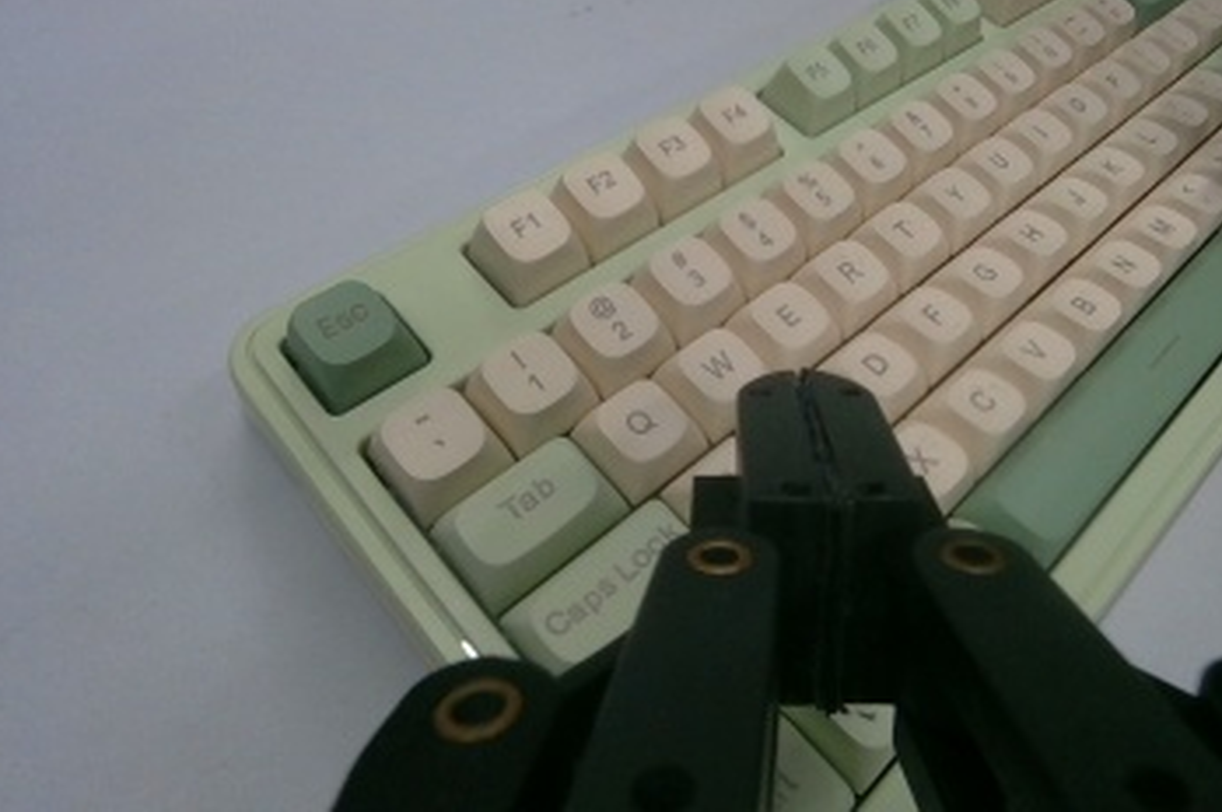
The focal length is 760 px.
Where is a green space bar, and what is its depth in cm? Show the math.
Location: (1034, 502)
Edges: (1104, 357), (1167, 417)
Apparent size = √((1167 - 1104)² + (417 - 357)²) = 87 px
Real size ≈ 1.6 cm
Depth = focal length × real size / apparent size = 760 × 1.6 / 87 = 14.0 cm
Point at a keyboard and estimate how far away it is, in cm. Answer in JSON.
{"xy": [961, 215], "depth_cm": 17.0}
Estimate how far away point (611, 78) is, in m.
0.239
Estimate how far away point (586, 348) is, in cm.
13.6
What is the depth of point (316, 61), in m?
0.231
